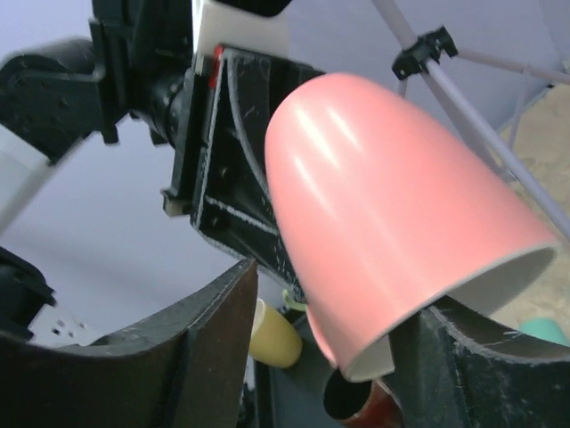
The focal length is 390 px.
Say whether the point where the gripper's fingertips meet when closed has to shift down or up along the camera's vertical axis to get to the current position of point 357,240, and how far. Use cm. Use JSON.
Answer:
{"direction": "up", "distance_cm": 2.1}

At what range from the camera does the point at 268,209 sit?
0.194m

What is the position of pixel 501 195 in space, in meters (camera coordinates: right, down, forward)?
(0.062, -0.005, 0.105)

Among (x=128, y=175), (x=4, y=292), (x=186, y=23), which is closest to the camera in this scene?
(x=186, y=23)

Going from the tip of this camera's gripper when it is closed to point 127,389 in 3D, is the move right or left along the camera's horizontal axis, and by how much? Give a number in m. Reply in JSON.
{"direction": "left", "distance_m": 0.032}

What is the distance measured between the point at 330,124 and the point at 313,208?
0.030 meters

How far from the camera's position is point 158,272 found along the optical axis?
743mm

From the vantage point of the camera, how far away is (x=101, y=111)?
25.4 cm

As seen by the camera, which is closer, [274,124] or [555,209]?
[274,124]

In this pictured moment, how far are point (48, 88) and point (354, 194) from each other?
22.4 cm

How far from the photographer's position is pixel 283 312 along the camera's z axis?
0.711 metres

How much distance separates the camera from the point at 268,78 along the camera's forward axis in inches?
7.45

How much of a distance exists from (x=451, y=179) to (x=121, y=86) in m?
0.232

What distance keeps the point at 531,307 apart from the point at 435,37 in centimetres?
30.8

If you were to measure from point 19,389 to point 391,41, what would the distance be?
0.661 metres

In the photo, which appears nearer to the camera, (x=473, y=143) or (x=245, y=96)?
(x=245, y=96)

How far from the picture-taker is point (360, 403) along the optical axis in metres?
0.428

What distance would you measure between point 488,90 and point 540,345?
0.703m

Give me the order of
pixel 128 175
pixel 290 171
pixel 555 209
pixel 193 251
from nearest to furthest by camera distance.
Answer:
pixel 290 171 → pixel 555 209 → pixel 128 175 → pixel 193 251

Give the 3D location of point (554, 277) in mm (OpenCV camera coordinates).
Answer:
(297, 70, 397)

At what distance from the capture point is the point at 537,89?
2.134 feet

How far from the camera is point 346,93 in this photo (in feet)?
0.454

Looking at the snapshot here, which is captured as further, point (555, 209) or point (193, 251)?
point (193, 251)

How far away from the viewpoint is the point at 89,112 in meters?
0.255

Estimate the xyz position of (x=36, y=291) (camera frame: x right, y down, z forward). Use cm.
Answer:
(-24.6, 7.7, 40.4)

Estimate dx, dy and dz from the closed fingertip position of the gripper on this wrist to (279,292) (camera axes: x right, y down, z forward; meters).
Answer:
(-0.022, 0.132, 0.641)

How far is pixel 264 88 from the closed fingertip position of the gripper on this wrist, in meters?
0.100
